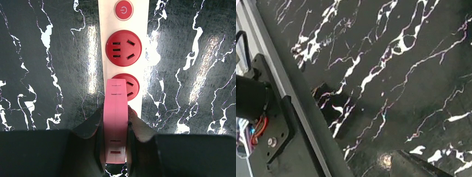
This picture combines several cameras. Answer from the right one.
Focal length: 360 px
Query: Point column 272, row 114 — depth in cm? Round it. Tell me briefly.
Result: The depth of point column 272, row 114 is 52 cm.
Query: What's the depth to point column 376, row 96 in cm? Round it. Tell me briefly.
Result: From the lens, point column 376, row 96 is about 40 cm away.
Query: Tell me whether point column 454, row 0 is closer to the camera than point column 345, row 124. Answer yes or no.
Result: Yes
